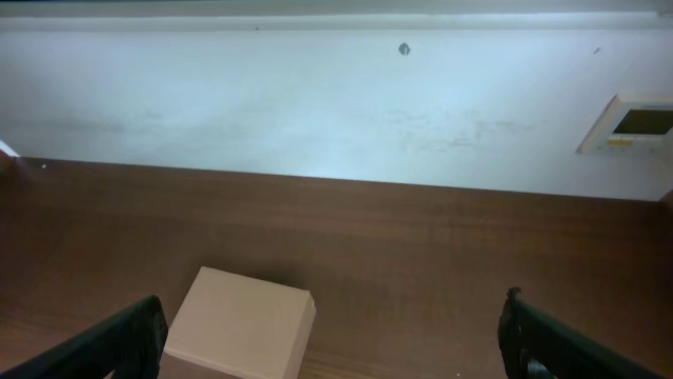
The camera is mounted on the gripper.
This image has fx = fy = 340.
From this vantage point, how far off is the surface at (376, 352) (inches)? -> 22.7
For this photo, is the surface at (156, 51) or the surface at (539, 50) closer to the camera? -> surface at (539, 50)
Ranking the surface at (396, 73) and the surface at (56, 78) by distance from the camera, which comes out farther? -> surface at (56, 78)
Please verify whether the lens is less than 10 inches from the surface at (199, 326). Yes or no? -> no
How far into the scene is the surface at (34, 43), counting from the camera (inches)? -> 25.4
